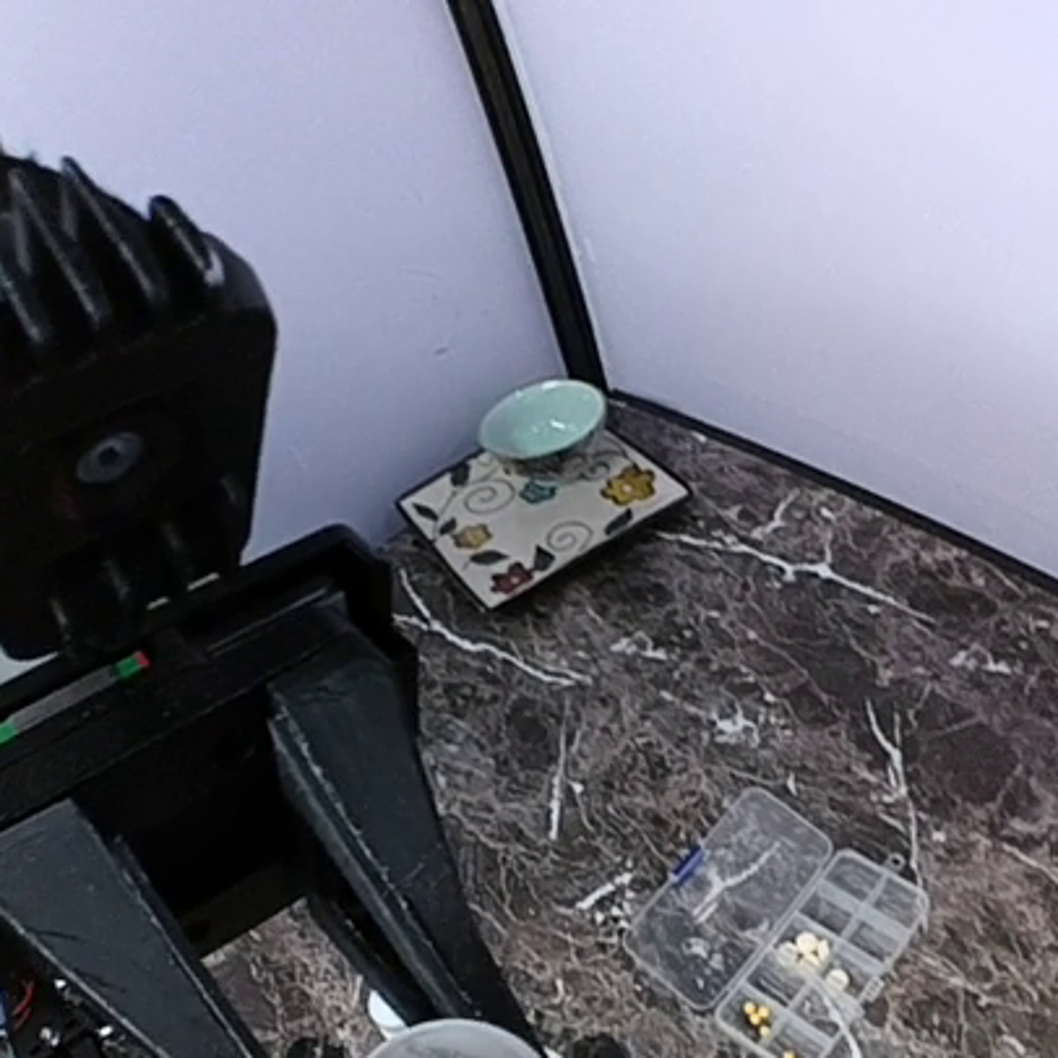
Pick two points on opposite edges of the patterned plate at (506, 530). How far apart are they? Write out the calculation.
Actual size ≈ 20.4 cm
Edge pixels: (442, 556), (633, 448)
Apparent size = √((633 - 442)² + (556 - 448)²) = 219 px
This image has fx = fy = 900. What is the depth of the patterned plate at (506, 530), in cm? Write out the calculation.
Distance from the camera = focal length × actual size / apparent size = 900 × 20.4 / 219 = 83.8 cm
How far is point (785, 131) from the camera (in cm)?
54.9
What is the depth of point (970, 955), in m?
0.414
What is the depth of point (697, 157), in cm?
63.5
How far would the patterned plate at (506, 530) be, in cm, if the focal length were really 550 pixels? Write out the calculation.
Distance from the camera = focal length × actual size / apparent size = 550 × 20.4 / 219 = 51.2 cm
